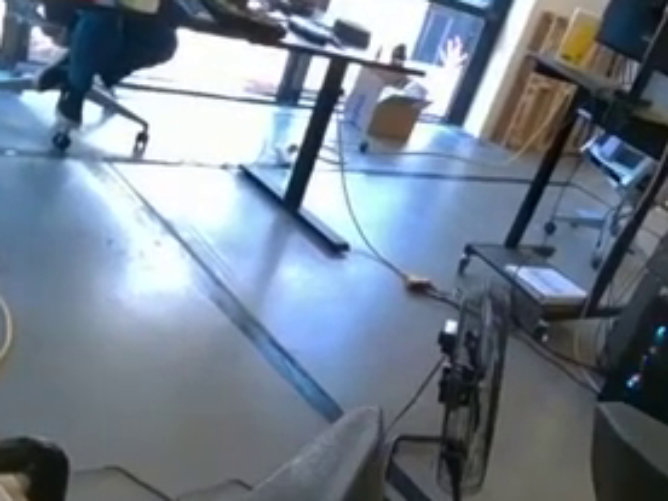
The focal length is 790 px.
> Measure the straight-line distance from point (557,66) to point (260,465).
a. 14.07 meters b. 3.81 meters c. 7.32 meters d. 1.98 meters
d. 1.98 meters
> Estimate the distance that separates point (601,373) and point (255,202).
a. 1.64 meters b. 0.96 meters
a. 1.64 meters
> Distance of point (320,134) from the lens?
a. 6.97 meters b. 3.36 meters
b. 3.36 meters
> What is the distance between point (320,134) and point (64,8), measured point to point?
a. 1.36 meters b. 2.91 meters c. 6.21 meters
a. 1.36 meters
